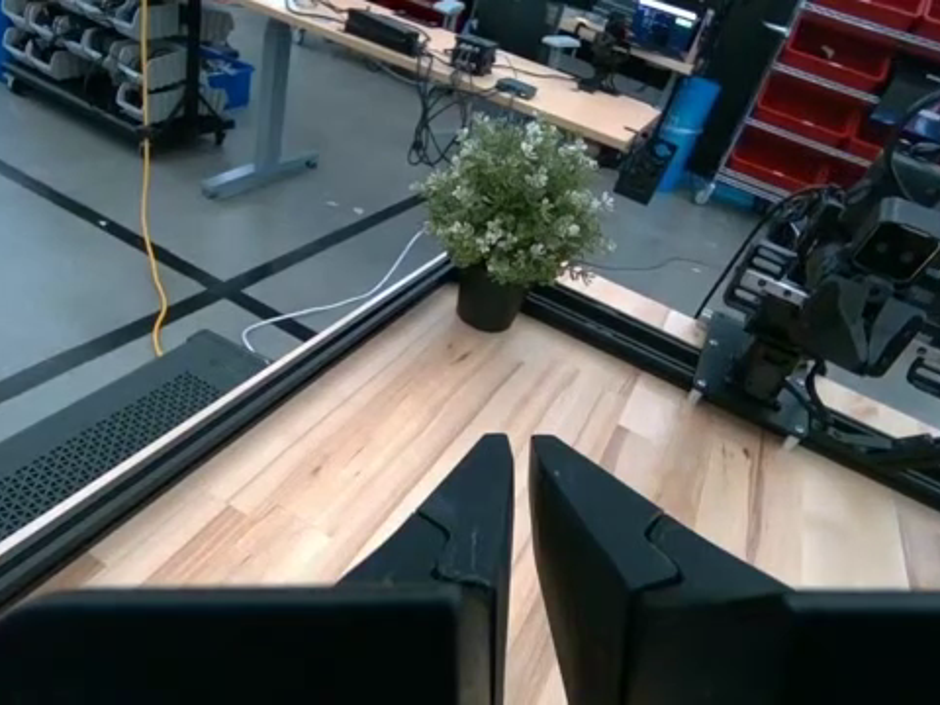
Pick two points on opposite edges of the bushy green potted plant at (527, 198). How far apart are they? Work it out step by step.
Physical size ~ 16.5 cm
Opposite edges: (447, 251), (590, 158)
Apparent size = sqrt((590 - 447)**2 + (251 - 158)**2) = 171 px
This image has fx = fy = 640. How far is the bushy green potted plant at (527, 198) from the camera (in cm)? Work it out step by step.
Distance from the camera = focal length * physical size / apparent size = 640 * 16.5 / 171 = 61.8 cm
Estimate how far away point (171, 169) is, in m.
2.720
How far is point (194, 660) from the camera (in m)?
0.036
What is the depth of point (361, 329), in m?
0.618
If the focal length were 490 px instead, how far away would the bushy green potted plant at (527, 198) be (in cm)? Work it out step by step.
Distance from the camera = focal length * physical size / apparent size = 490 * 16.5 / 171 = 47.3 cm
